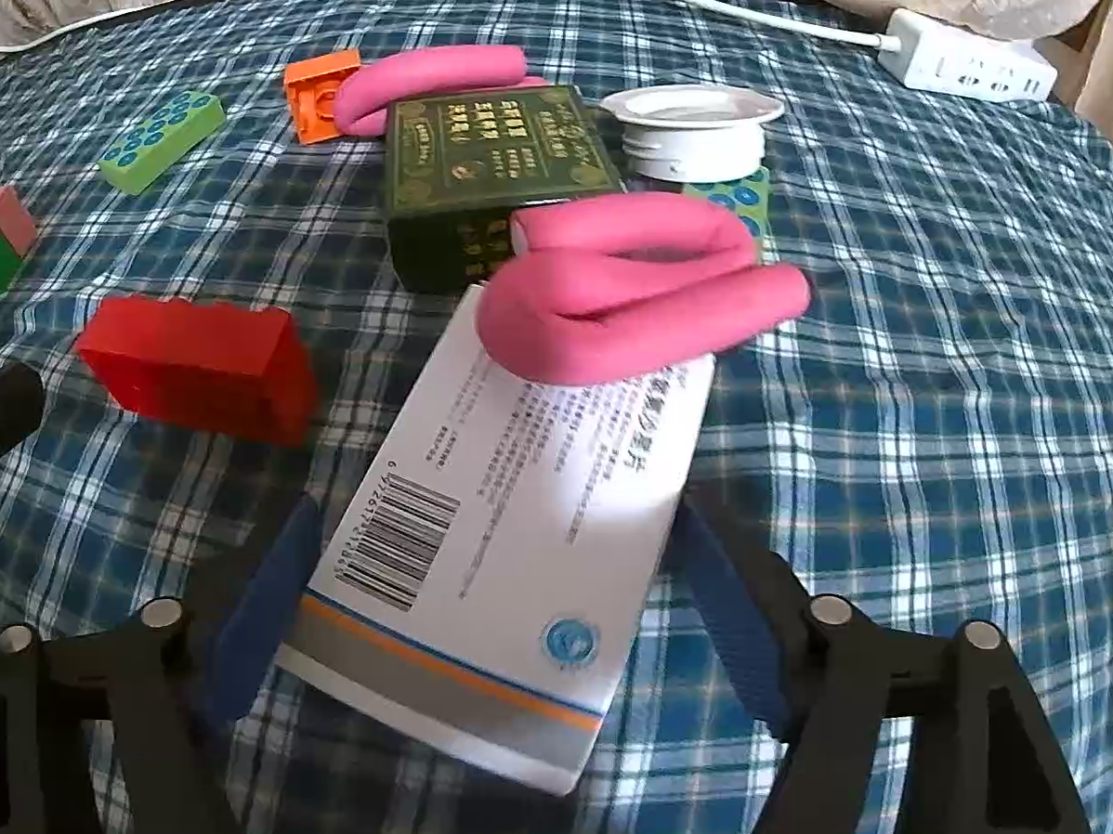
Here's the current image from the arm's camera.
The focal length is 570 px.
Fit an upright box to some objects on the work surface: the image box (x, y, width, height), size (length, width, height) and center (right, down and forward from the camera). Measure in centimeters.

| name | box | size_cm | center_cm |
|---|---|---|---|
| red toy block | [75, 296, 242, 151] | [6.4, 2.3, 3.0] | [-9.2, -0.8, 12.7] |

